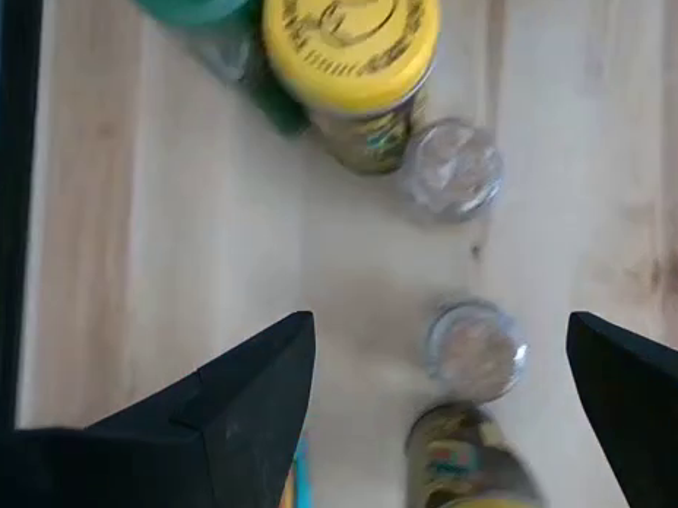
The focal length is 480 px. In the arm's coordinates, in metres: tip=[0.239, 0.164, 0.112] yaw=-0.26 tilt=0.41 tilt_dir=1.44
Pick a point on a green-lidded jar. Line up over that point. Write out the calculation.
Green-lidded jar: at (209, 13)
Spot straight below the gripper: (435, 302)
Offset right in the image: about -0.065 m
Offset up in the image: about 0.086 m
Image right, in the arm's axes = (cos(yaw), sin(yaw)) = (cos(-0.26), sin(-0.26)) = (0.966, -0.257)
Image up, in the arm's axes = (-sin(yaw), cos(yaw)) = (0.257, 0.966)
Move = offset right * image right + offset up * image up = -0.065 * (0.966, -0.257) + 0.086 * (0.257, 0.966) = (-0.041, 0.100) m
Target = tip + move = (0.239, 0.164) + (-0.041, 0.100) = (0.198, 0.264) m
Distance to move = sqrt((-0.041)^2 + 0.100^2) = 0.108 m
Lined up before moving (within 0.02 m)? 0.108 >= 0.02, so no
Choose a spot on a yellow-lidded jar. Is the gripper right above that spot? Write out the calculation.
Yellow-lidded jar: at (349, 34)
Spot straight below the gripper: (435, 302)
Offset right in the image: about -0.025 m
Offset up in the image: about 0.078 m
Image right, in the arm's axes = (cos(yaw), sin(yaw)) = (cos(-0.26), sin(-0.26)) = (0.966, -0.257)
Image up, in the arm's axes = (-sin(yaw), cos(yaw)) = (0.257, 0.966)
Move = offset right * image right + offset up * image up = -0.025 * (0.966, -0.257) + 0.078 * (0.257, 0.966) = (-0.004, 0.082) m
Target = tip + move = (0.239, 0.164) + (-0.004, 0.082) = (0.235, 0.246) m
Distance to move = sqrt((-0.004)^2 + 0.082^2) = 0.082 m
Lined up (within 0.02 m)? 0.082 >= 0.02, so no
